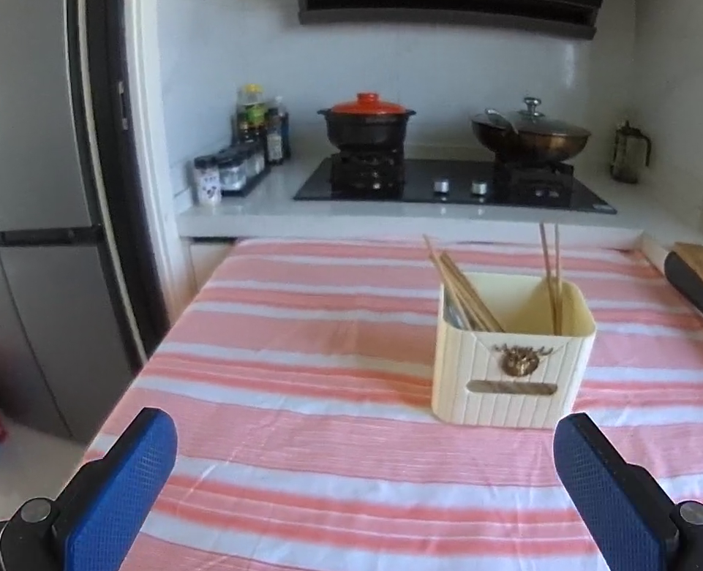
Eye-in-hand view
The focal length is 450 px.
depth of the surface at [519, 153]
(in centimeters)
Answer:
Approx. 99.1 cm
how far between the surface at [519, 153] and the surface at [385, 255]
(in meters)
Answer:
Approx. 0.445 m
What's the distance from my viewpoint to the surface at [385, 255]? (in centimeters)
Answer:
Approx. 84.5 cm
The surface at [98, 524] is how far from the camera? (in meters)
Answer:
Approx. 0.068 m
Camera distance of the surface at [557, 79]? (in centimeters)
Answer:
Approx. 120.2 cm
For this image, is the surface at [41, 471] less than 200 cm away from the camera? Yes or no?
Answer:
Yes
